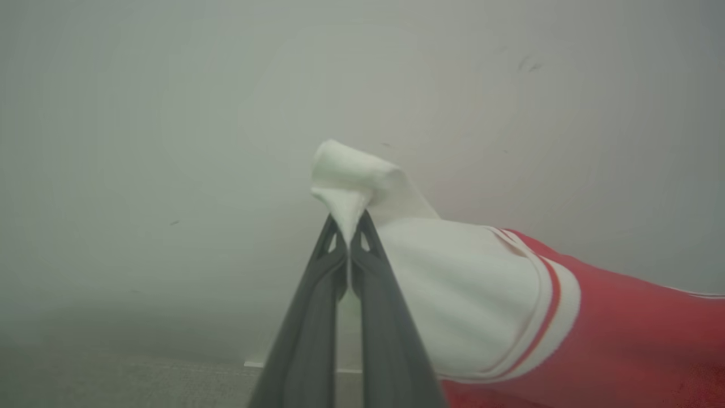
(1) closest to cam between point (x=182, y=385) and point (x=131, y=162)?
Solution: point (x=182, y=385)
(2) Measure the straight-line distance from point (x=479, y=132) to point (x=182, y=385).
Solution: about 317 millimeters
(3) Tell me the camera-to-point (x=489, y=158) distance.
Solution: about 264 millimeters
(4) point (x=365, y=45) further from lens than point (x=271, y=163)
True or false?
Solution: false
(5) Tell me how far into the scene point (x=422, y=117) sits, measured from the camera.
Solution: about 250 millimeters
